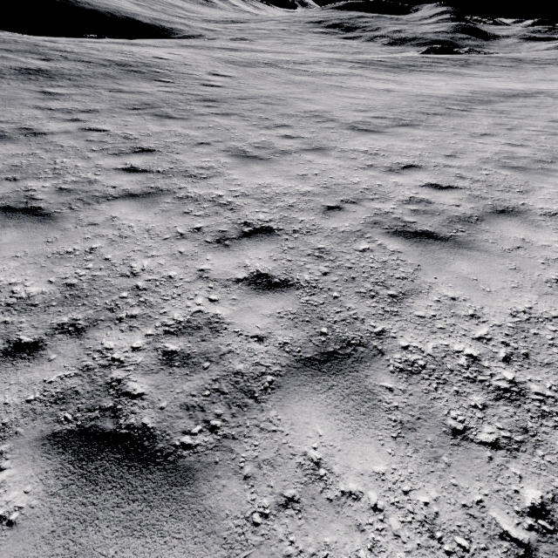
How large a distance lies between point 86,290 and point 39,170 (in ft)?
12.7

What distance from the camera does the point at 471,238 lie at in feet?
12.8

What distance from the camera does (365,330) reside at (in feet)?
8.84

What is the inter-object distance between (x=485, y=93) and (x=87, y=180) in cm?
1916

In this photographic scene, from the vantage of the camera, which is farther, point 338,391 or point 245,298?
point 245,298

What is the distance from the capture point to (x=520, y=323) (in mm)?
2723

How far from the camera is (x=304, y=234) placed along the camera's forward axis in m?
3.90

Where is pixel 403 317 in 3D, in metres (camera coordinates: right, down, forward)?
(1.25, 0.39, 2.81)

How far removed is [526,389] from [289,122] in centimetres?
872

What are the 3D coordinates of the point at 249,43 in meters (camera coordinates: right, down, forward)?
(-6.92, -55.84, 66.06)

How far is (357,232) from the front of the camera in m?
3.97

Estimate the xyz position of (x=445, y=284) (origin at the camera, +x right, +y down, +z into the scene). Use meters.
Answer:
(1.90, 0.06, 3.18)

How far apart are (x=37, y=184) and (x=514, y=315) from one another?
278 inches

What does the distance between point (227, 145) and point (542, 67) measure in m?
40.2

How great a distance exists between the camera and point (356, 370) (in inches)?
93.2

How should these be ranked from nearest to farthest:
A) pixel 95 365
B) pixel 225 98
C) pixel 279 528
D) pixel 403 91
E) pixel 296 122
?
pixel 279 528
pixel 95 365
pixel 296 122
pixel 225 98
pixel 403 91

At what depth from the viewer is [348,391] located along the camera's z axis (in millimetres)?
2229

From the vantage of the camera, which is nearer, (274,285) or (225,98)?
(274,285)

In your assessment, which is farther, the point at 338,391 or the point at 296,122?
the point at 296,122

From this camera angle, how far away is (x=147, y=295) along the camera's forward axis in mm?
2975

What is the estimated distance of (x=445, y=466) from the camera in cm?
183

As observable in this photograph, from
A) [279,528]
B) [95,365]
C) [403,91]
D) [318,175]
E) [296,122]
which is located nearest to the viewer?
[279,528]

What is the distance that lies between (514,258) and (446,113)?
970 centimetres
